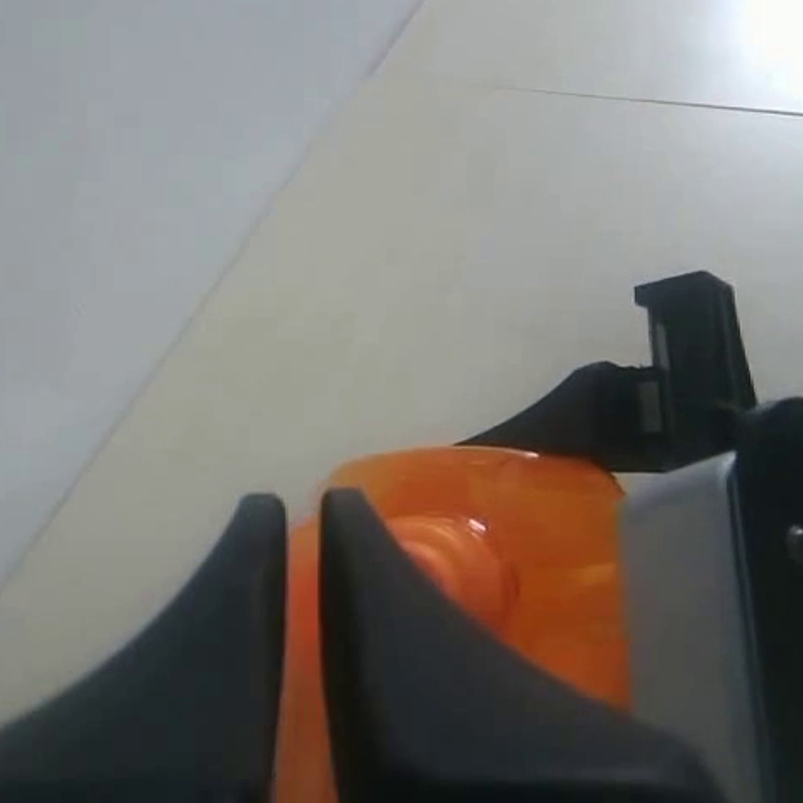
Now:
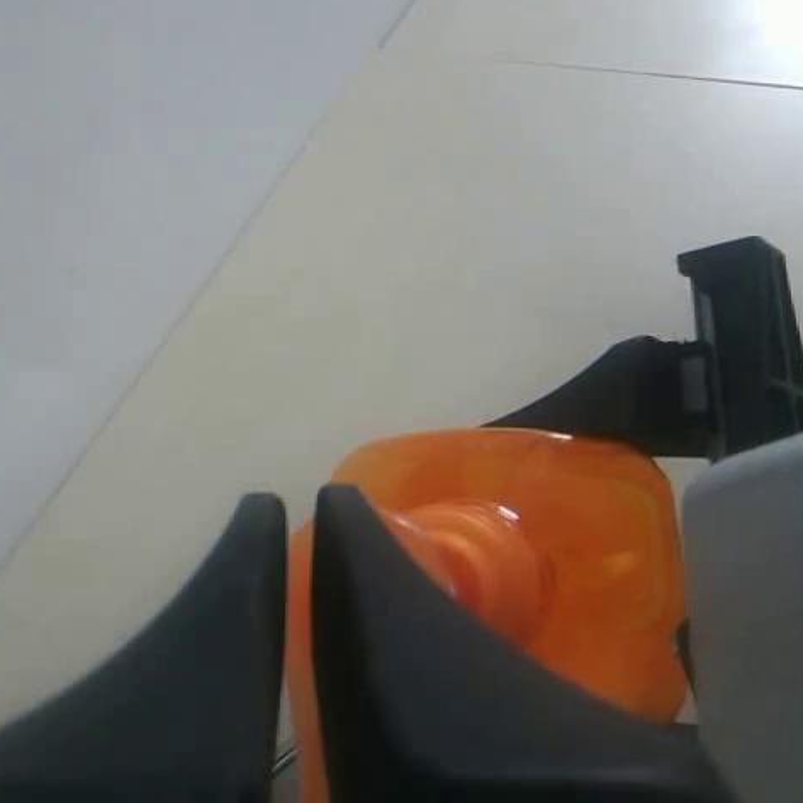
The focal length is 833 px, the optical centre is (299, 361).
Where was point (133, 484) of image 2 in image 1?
[135, 497]
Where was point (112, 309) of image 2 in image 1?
[116, 328]
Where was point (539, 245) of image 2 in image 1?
[526, 265]
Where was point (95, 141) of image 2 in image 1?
[100, 169]
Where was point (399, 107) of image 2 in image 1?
[393, 130]
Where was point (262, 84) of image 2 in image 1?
[259, 109]
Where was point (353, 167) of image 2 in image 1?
[348, 188]
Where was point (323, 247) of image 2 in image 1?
[319, 266]
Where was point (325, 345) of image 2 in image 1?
[320, 362]
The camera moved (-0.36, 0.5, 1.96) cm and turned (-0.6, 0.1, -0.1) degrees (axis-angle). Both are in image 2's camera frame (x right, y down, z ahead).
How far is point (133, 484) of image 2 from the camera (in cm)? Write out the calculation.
Match in image 1: (135, 497)
Lens distortion: small
Without the rotation = (135, 497) rotated by (0.6, -0.1, 0.1) degrees = (134, 488)
Parallax in y = 488 - 484 = 4 px, too small to triangulate
Depth by eye ≈ 47.7 cm
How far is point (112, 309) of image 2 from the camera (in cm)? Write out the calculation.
Match in image 1: (116, 328)
Lens distortion: small
Without the rotation = (116, 328) rotated by (0.6, -0.1, 0.1) degrees = (114, 319)
Parallax in y = 319 - 309 = 10 px
Pixels from centre = 319 - 361 = -42 px
Depth = (focal length · move down - pixels from centre · move ahead) / parallax = (833 · 0.5 - (-42) · 1.96) / 10 = (416.5 - (-82.32)) / 10 = 498.82 / 10 = 49.9 cm
